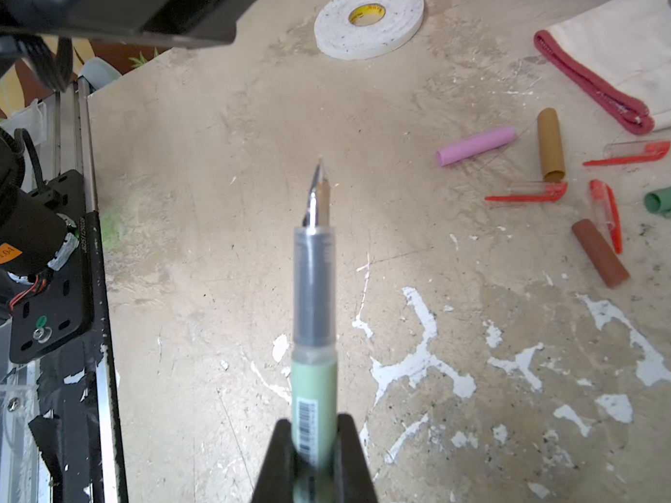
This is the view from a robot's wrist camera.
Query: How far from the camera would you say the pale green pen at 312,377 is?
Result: As far as I can tell, the pale green pen at 312,377 is 7.7 cm from the camera.
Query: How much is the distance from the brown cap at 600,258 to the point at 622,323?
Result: The point at 622,323 lies at a distance from the brown cap at 600,258 of about 3.6 cm.
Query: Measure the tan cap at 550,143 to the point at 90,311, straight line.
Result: As the crow flies, the tan cap at 550,143 to the point at 90,311 is 38.6 cm.
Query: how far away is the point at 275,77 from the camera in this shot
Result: The point at 275,77 sits 37.2 cm from the camera.
